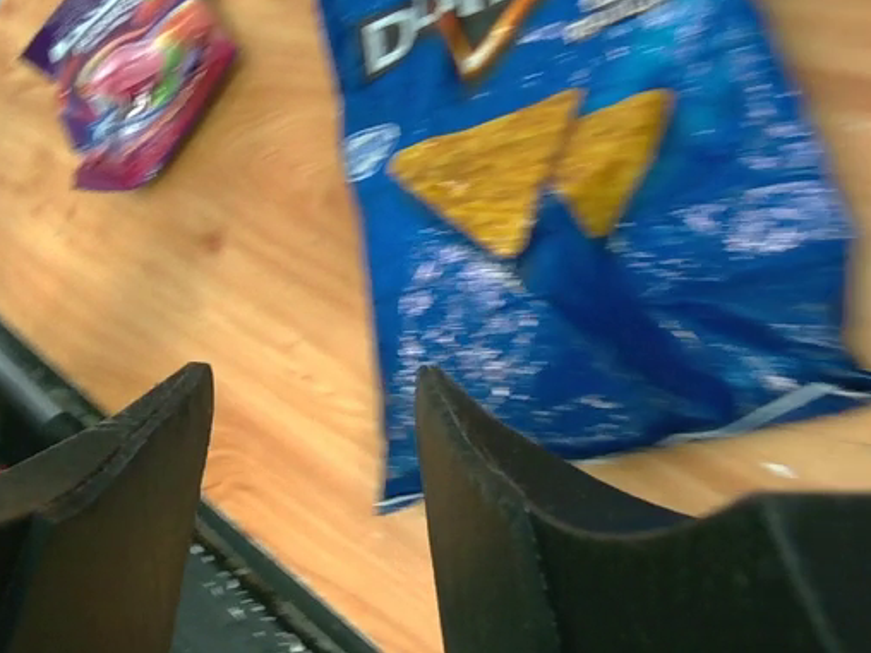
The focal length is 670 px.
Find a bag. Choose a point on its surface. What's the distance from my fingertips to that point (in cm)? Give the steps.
Where the fingertips would meet: at (310, 383), depth ≈ 14.9 cm
Bag: at (609, 230), depth ≈ 23.8 cm
Forward = object depth − fingertip depth = 23.8 − 14.9 = 8.9 cm
Right of the fingertips ≈ 10.3 cm
Down from the fingertips ≈ -4.3 cm
Straight-line distance = √(forward² + right² + down²) = √(8.9² + 10.3² + (-4.3)²) = 14.3 cm
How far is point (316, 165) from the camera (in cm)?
34.3
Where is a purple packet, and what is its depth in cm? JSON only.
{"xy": [136, 52], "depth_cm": 39.5}
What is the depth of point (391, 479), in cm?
25.5
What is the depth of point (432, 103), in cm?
27.6
